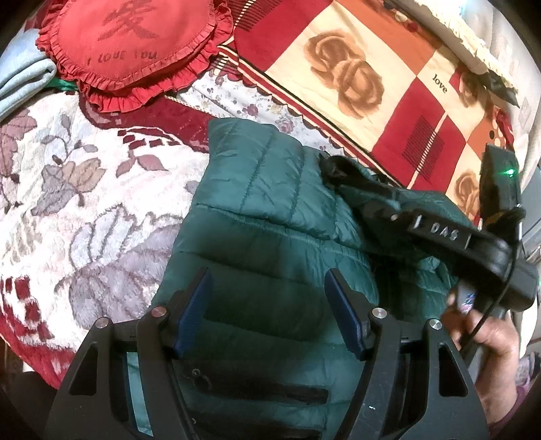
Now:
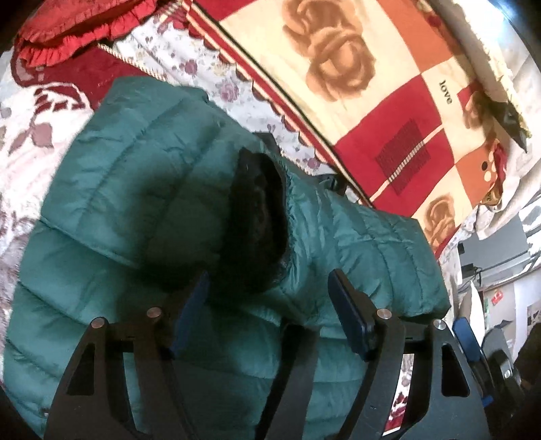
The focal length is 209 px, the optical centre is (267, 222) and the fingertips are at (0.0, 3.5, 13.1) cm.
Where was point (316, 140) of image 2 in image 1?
[357, 151]
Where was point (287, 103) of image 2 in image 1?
[330, 126]
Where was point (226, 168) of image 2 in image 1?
[321, 178]
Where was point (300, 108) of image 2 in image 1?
[340, 128]
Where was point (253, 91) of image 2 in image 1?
[303, 122]
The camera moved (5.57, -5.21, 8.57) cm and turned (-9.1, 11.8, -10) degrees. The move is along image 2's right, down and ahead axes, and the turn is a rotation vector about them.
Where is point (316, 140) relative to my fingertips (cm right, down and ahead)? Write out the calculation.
Match in image 1: (357, 151)
Lens distortion: too large to triangulate
Depth by eye: about 31.1 cm
Right of the camera: about 7.7 cm
Down from the camera: about -13.0 cm
From the fingertips = (right, down, depth) - fingertips = (7.7, -13.0, 31.1) - (0.0, 3.5, 13.1) = (7.7, -16.5, 18.0) cm
If I closed now, would that point be between the fingertips? no
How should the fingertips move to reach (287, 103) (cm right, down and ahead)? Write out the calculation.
Match in image 1: (330, 126)
Lens distortion: too large to triangulate
Depth by eye: about 27.3 cm
Right of the camera: about 2.9 cm
Down from the camera: about -17.6 cm
From the fingertips = (right, down, depth) - fingertips = (2.9, -17.6, 27.3) - (0.0, 3.5, 13.1) = (2.9, -21.1, 14.2) cm
If I closed now, would that point be between the fingertips? no
